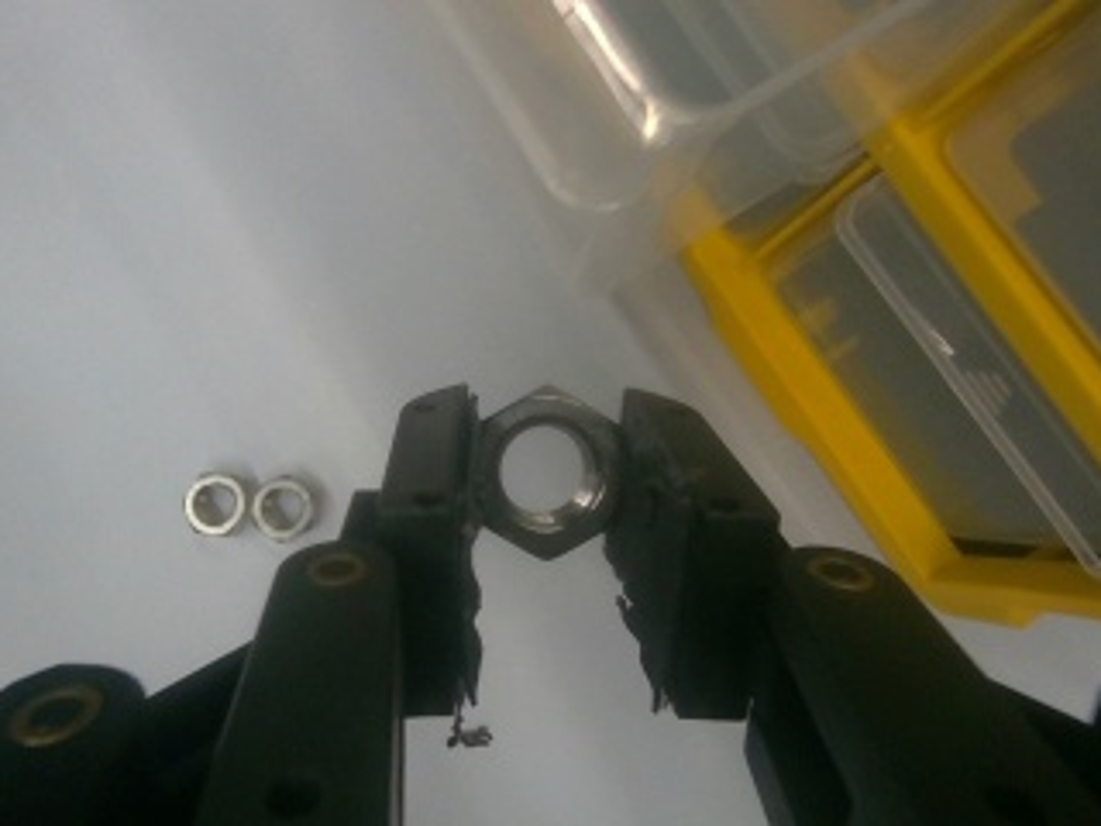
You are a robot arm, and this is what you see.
Before the grasp: does the small hex nut @ (545, 531) fit within a 3 centimeters grip aperture? -> Yes.
Tell me the distance from the viewpoint to the small hex nut @ (545, 531). Reply in plain English. -> The distance from the camera to the small hex nut @ (545, 531) is 9.3 centimeters.
How far off is the yellow plastic organiser box @ (889, 369) from whoever took this picture? Reply in plain English. -> Relative to the camera, the yellow plastic organiser box @ (889, 369) sits at a depth of 22.6 centimeters.
